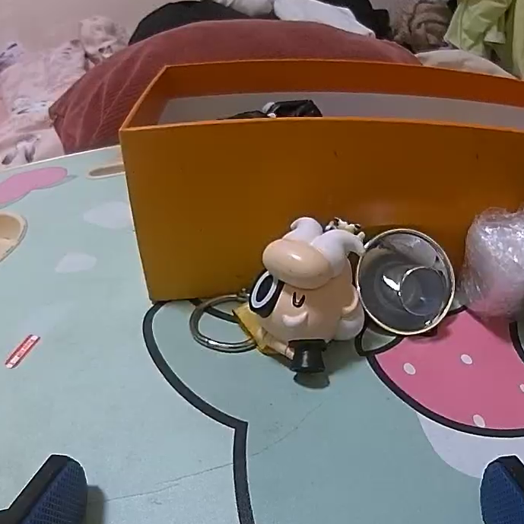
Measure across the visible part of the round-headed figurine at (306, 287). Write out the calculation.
Physical span ≈ 4.7 cm
Endpoints: (306, 217), (306, 372)
Apparent span = 372 - 217 = 155 px
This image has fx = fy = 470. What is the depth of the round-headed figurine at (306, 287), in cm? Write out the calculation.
Depth = focal length × physical span / apparent span = 470 × 4.7 / 155 = 14.3 cm
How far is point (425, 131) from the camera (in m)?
0.14
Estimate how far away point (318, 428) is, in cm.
13.1
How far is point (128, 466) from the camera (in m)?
0.12
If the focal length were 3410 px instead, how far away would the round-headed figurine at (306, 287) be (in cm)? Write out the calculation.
Depth = focal length × physical span / apparent span = 3410 × 4.7 / 155 = 103.4 cm
